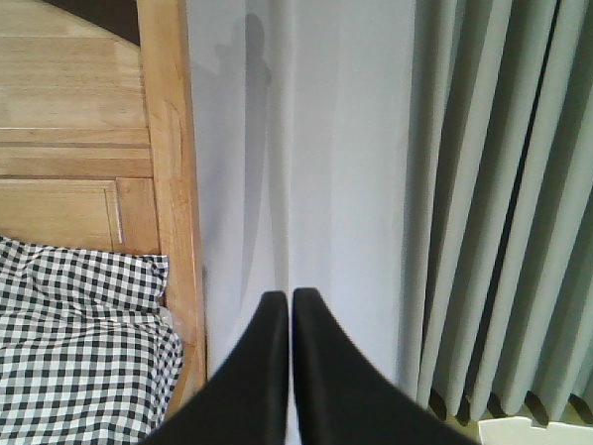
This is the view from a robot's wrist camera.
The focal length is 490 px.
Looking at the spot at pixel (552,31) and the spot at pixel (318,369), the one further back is the spot at pixel (552,31).
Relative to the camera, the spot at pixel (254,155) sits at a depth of 94.1 cm.
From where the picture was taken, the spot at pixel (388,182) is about 93.4 cm away.
